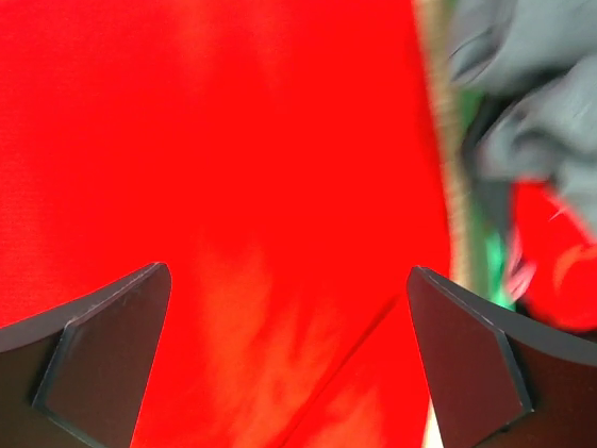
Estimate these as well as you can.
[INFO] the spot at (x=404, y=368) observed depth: 33 centimeters
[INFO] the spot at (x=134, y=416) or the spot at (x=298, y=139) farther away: The spot at (x=298, y=139)
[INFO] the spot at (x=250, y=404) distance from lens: 33 centimeters
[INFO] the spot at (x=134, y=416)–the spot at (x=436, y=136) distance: 28 centimeters
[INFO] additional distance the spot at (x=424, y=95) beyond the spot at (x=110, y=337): 22 centimeters
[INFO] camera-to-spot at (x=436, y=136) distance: 32 centimeters
